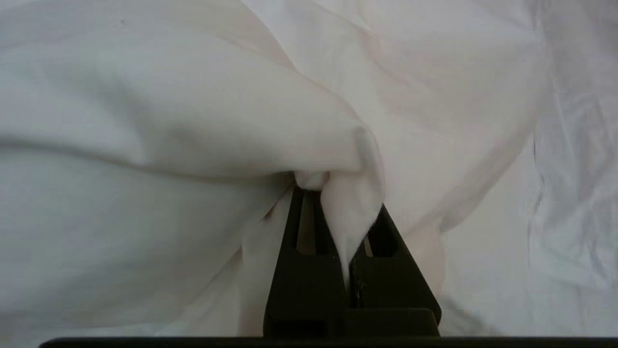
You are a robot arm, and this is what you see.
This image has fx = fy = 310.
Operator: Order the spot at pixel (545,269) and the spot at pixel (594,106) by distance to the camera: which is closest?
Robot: the spot at pixel (545,269)
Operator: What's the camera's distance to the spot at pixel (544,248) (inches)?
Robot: about 16.4 in
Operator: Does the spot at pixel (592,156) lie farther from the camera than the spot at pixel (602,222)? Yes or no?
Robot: yes
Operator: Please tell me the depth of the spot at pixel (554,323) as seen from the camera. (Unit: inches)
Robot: about 15.5 in
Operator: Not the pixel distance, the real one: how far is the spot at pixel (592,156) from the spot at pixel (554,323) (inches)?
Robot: about 10.2 in
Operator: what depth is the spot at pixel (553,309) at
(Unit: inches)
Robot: about 15.7 in
